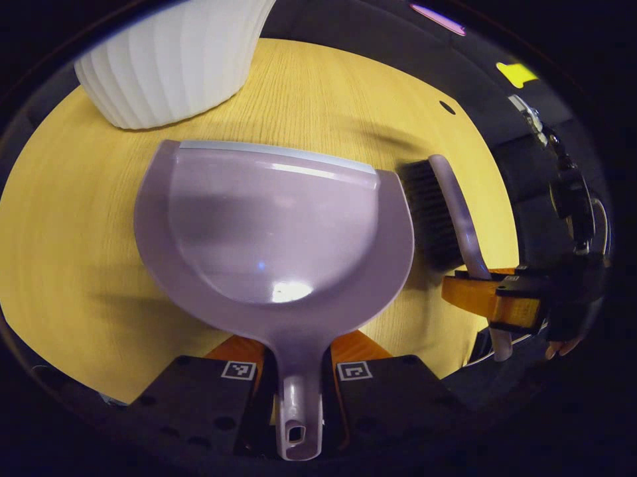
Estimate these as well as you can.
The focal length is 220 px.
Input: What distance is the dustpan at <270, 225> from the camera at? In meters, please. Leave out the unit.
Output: 0.14
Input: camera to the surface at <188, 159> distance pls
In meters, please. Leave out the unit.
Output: 0.13
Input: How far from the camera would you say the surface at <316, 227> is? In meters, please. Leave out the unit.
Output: 0.15
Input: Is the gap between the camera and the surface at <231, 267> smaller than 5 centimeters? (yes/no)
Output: no
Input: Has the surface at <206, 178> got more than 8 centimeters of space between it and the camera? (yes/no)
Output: yes
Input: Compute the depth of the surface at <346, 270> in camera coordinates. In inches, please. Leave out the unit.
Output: 6
